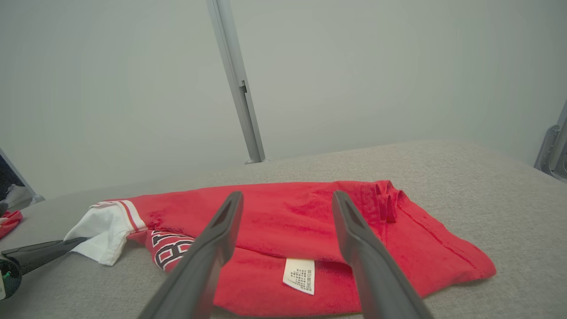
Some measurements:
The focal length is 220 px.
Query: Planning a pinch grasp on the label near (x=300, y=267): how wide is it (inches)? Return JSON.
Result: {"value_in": 1.0}
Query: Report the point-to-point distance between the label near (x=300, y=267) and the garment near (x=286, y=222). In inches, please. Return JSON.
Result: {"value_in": 2.0}
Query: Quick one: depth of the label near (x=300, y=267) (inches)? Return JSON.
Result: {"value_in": 7.2}
